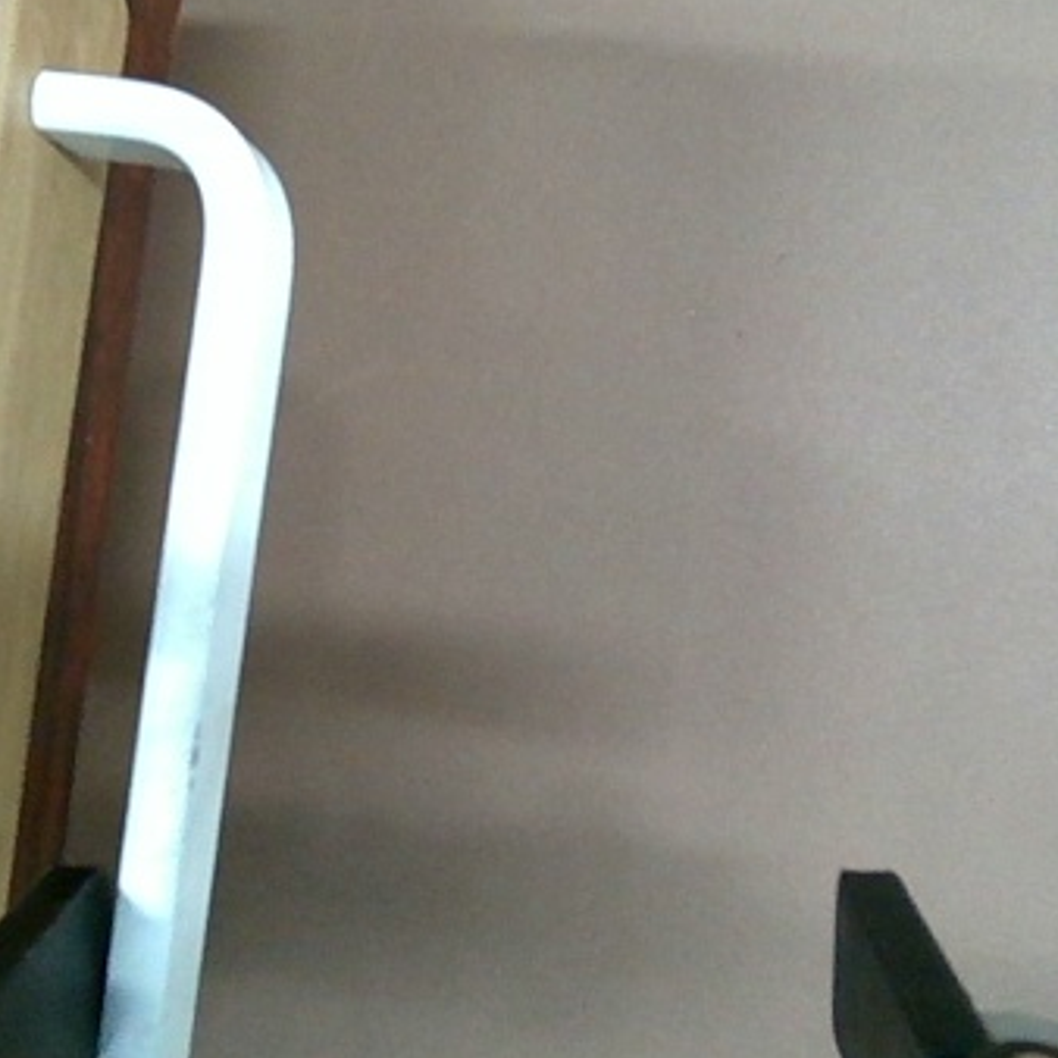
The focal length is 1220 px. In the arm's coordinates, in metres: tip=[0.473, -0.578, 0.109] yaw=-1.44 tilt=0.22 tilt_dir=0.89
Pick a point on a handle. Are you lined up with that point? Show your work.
Handle: pixel (95, 117)
Spot straight below the gripper: (590, 778)
Error right in the picture: about -0.037 m
Error up in the picture: about 0.103 m
Picture right, in the arm's axes = (cos(yaw), sin(yaw)) = (cos(-1.44), sin(-1.44)) = (0.130, -0.991)
Picture up, in the arm's axes = (-sin(yaw), cos(yaw)) = (0.991, 0.130)
Move = error right * picture right + error up * picture up = -0.037 * (0.130, -0.991) + 0.103 * (0.991, 0.130) = (0.097, 0.050) m
Goal = tip + move = (0.473, -0.578) + (0.097, 0.050) = (0.570, -0.528) m
Distance to move = sqrt(0.097^2 + 0.050^2) = 0.109 m
Lined up (within 0.02 m)? 0.109 >= 0.02, so no
